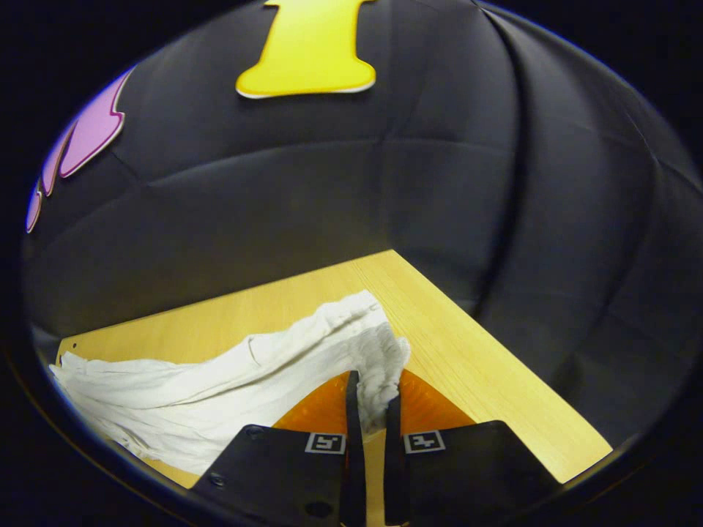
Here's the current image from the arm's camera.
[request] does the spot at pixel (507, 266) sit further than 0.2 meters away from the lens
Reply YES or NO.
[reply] YES
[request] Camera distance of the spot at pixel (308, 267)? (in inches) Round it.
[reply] 18 inches
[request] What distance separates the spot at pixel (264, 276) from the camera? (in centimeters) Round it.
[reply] 43 centimeters
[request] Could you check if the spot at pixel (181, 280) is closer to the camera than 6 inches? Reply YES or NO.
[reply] NO
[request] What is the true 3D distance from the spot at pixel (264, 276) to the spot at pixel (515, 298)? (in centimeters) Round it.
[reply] 60 centimeters
